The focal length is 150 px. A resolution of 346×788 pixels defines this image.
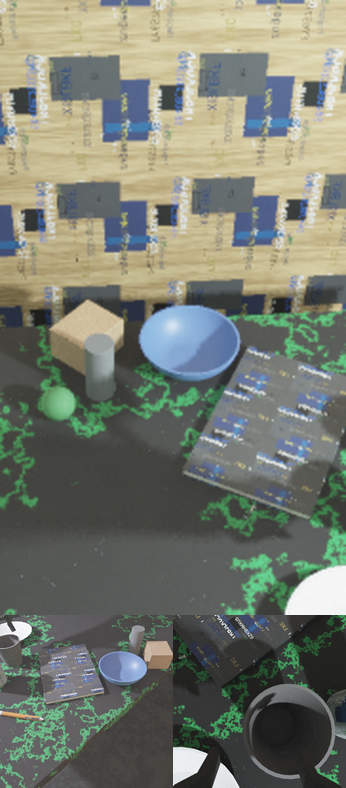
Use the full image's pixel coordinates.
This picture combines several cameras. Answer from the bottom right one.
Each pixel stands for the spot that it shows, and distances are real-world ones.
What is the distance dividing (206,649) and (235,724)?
106 mm

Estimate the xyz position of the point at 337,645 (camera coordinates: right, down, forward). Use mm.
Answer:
(113, -81, 214)

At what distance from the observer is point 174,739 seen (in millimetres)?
188

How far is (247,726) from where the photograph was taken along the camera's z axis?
128mm

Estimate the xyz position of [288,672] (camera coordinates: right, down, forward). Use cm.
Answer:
(4.1, -4.1, 20.6)

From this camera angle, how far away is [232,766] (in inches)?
7.45

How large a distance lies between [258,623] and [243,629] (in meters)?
0.022

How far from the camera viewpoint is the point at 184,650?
0.201 m

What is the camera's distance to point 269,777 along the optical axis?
191 mm

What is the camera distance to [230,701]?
0.197 m

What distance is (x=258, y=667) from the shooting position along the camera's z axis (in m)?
0.204

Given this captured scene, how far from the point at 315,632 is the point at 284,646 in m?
0.052

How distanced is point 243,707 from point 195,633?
116mm

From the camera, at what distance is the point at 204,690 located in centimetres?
19.7

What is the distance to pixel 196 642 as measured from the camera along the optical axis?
0.192 m

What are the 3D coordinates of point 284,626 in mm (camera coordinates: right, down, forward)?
(34, -103, 201)
